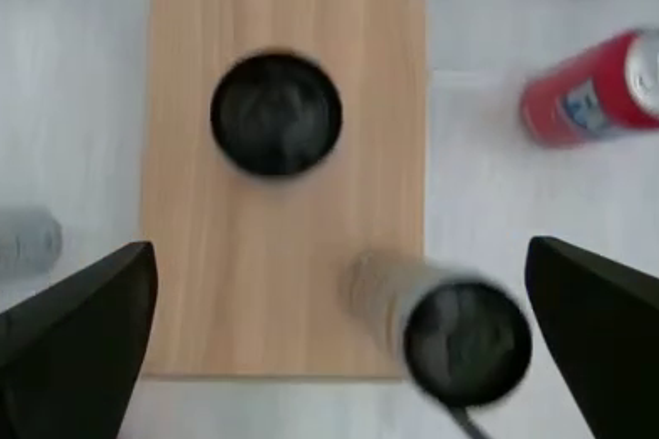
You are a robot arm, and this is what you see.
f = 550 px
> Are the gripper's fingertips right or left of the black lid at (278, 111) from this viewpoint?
right
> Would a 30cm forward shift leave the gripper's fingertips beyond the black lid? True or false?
true
